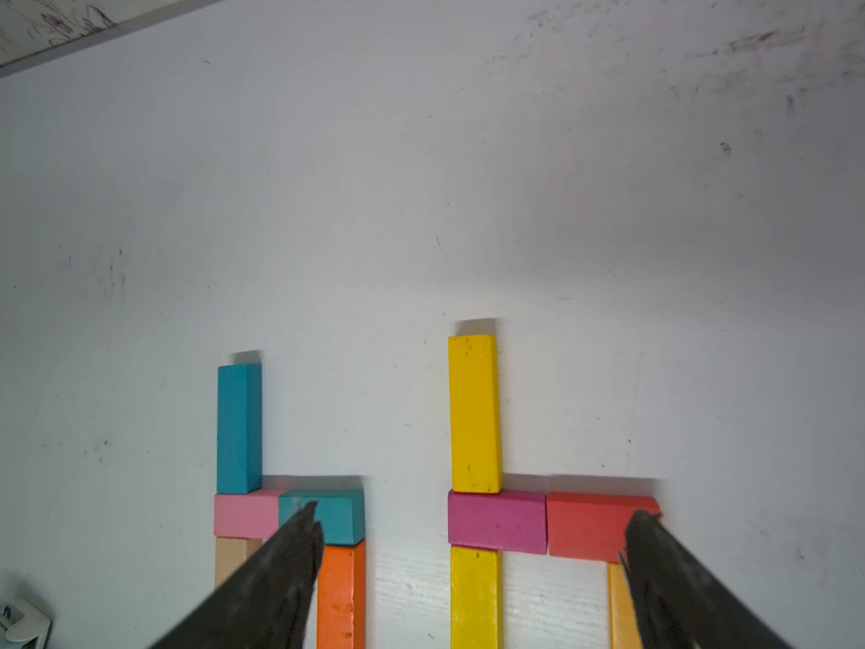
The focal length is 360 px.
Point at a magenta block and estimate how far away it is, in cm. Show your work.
Location: (494, 521)
Edges: (448, 522), (546, 522)
Size in the image = 546 - 448 = 98 px
Real size ~ 5.9 cm
Distance = focal length * real size / size in the image = 360 * 5.9 / 98 = 21.7 cm
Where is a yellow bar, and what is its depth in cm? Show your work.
Location: (473, 350)
Edges: (451, 415), (498, 413)
Size in the image = sqrt((498 - 451)**2 + (415 - 413)**2) = 47 px
Real size ~ 3.0 cm
Distance = focal length * real size / size in the image = 360 * 3.0 / 47 = 23.0 cm
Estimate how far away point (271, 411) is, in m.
0.285
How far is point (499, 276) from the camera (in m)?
0.250
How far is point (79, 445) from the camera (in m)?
0.333
